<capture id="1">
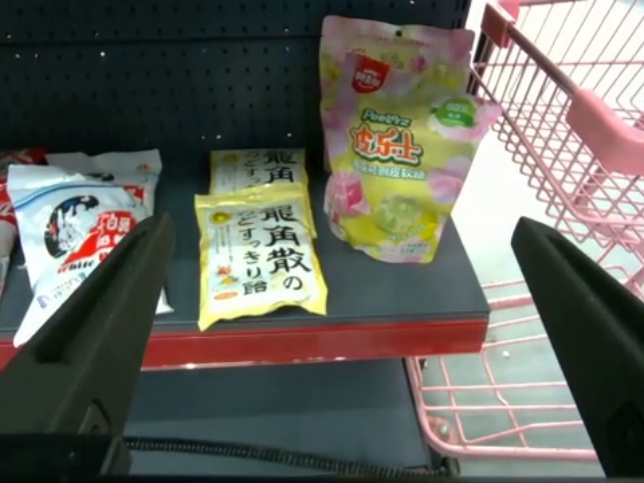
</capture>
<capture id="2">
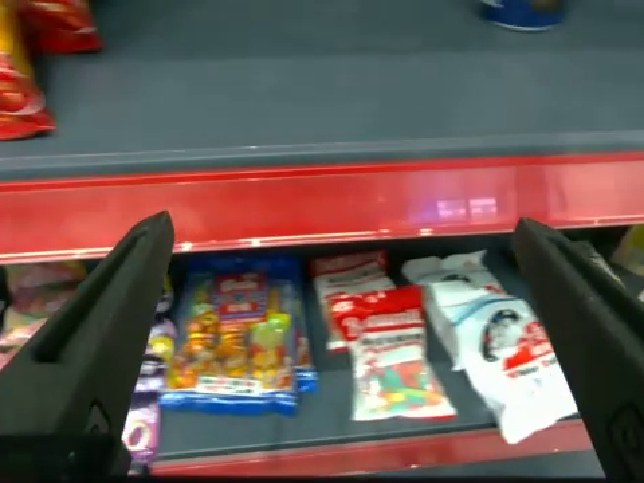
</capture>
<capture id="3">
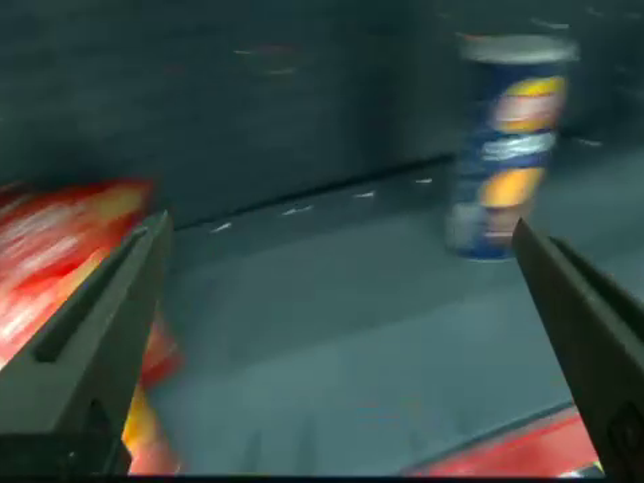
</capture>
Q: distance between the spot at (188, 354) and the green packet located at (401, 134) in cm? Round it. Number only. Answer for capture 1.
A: 29
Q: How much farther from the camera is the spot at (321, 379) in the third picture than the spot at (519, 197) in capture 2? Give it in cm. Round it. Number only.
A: 12
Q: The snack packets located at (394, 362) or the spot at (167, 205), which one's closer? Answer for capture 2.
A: spot at (167, 205)
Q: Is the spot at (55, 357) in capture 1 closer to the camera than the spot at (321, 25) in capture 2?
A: yep
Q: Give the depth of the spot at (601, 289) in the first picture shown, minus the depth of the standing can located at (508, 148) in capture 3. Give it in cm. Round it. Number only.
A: -28
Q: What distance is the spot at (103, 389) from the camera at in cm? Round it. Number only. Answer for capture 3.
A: 8
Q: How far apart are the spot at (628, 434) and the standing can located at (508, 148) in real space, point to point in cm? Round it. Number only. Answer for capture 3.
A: 34
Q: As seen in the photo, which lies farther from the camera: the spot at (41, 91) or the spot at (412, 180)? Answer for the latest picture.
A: spot at (412, 180)
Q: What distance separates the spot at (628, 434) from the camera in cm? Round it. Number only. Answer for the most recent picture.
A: 8
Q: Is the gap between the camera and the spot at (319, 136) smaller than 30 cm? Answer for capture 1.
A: nope
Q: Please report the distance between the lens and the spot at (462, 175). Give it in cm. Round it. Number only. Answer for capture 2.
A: 22
